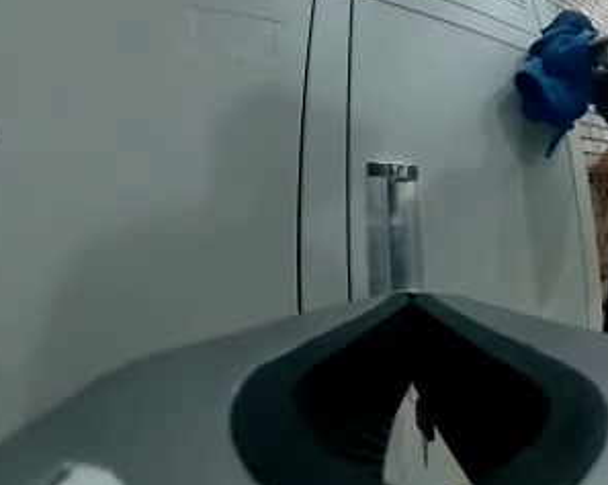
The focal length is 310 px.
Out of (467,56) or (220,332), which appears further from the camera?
(467,56)

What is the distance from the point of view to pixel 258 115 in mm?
193

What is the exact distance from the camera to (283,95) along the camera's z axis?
19.6 centimetres

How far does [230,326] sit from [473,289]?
17.3 centimetres

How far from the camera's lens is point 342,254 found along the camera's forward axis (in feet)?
0.669

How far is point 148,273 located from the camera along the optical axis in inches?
7.32

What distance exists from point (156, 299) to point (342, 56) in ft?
0.659

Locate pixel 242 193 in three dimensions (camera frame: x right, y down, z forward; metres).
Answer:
(-0.037, -0.028, 0.193)

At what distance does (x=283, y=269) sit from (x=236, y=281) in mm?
28

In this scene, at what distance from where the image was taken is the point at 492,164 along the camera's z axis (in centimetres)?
22.4

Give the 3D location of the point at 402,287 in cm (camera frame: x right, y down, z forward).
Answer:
(6.5, 3.3, 21.0)

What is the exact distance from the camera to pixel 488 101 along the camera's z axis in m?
0.224

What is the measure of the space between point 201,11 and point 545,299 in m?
0.372

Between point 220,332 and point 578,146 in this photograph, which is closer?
point 220,332

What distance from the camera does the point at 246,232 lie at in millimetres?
194

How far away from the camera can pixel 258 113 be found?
0.193m

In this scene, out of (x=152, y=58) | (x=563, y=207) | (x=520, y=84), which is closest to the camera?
(x=152, y=58)

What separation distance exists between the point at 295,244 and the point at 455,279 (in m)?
0.120

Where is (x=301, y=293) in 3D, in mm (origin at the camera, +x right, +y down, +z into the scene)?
(-2, 31, 200)

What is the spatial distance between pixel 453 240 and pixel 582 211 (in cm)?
18.5

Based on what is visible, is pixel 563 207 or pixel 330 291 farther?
pixel 563 207

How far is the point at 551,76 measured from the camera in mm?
193

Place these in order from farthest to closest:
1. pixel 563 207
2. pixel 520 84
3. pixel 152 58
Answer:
pixel 563 207 > pixel 520 84 > pixel 152 58
